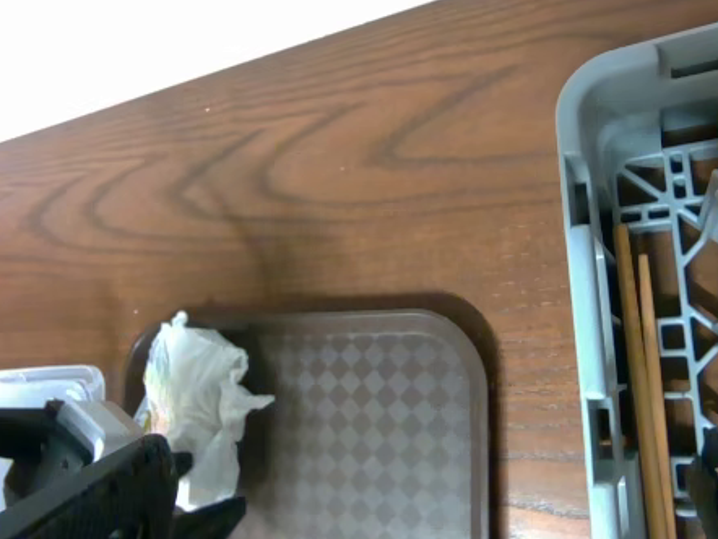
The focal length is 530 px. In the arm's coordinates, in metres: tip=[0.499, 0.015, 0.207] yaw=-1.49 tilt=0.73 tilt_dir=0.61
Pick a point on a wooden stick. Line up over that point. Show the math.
Wooden stick: at (652, 357)
Where the gripper would land: (587, 416)
Gap right in the image ≈ 0.036 m
Gap up in the image ≈ 0.030 m
Image right, in the arm's axes = (cos(yaw), sin(yaw)) = (cos(-1.49), sin(-1.49)) = (0.081, -0.997)
Image up, in the arm's axes = (-sin(yaw), cos(yaw)) = (0.997, 0.081)
Move = gap right × image right + gap up × image up = 0.036 × (0.081, -0.997) + 0.030 × (0.997, 0.081) = (0.033, -0.033) m
New position = tip + move = (0.499, 0.015) + (0.033, -0.033) = (0.532, -0.018) m
Length of the move = √(0.033² + (-0.033)²) = 0.047 m
Lined up already (within 0.02 m)? 0.047 ≥ 0.02, so no
